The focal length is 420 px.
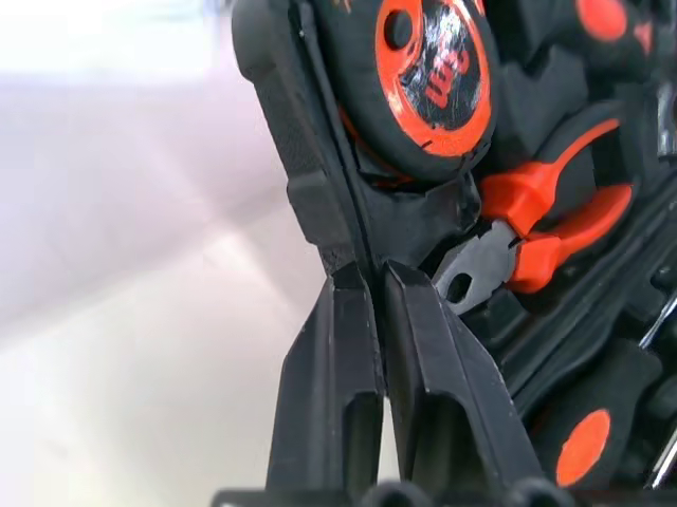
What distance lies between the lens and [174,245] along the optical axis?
20.5 centimetres

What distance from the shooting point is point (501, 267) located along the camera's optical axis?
0.424ft

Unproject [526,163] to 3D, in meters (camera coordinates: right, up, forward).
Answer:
(0.060, 0.030, 0.134)

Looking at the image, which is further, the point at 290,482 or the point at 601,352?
the point at 601,352

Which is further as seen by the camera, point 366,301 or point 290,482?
point 366,301

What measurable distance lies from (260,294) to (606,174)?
151mm

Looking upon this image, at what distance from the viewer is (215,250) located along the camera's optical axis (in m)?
0.203

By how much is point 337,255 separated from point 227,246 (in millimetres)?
119

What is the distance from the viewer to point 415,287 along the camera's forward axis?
8.0 centimetres

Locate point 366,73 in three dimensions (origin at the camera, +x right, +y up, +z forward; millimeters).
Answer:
(6, 39, 88)

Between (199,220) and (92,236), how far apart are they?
0.172 ft

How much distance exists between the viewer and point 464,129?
0.361 ft

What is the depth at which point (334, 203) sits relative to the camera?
0.299ft

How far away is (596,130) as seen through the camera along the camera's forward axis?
0.486 ft

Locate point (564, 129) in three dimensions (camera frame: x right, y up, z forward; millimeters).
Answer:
(77, 44, 141)

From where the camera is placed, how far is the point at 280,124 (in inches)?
3.53

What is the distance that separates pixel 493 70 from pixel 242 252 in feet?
0.441

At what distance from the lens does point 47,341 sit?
6.65 inches

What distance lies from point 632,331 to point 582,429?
0.052 meters

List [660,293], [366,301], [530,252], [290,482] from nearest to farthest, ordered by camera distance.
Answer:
[290,482] → [366,301] → [530,252] → [660,293]

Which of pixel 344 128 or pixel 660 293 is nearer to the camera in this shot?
pixel 344 128

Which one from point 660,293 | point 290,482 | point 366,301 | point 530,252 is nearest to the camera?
point 290,482

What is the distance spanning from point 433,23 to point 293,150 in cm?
4.7
